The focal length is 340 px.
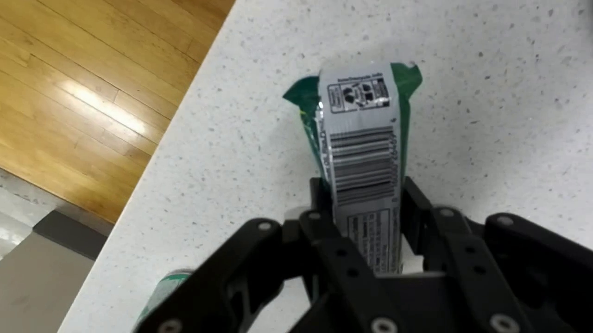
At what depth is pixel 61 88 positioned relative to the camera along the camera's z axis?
1124 mm

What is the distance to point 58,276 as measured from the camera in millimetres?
1250

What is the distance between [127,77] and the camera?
43.01 inches

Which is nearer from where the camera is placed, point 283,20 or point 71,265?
point 283,20

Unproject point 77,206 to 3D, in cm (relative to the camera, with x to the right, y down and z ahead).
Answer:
(-90.0, 18.0, 137.2)

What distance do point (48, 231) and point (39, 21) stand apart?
30.88 inches

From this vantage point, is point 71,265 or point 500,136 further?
point 71,265

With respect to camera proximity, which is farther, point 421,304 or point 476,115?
point 476,115

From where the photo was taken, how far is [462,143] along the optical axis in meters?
0.201

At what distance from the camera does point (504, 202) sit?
8.64 inches

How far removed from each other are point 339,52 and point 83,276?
1.496 m

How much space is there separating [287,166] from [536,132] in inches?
5.79

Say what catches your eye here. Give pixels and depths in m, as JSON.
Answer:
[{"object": "yellowish wooden floor", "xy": [84, 92], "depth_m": 1.127}]

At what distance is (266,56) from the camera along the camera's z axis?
0.183 m

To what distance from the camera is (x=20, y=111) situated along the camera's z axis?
3.853ft

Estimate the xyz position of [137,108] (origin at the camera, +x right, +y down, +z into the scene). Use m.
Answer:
(-0.549, -0.182, 1.144)

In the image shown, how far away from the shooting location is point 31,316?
112.3 centimetres

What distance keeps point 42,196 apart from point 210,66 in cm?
153.4
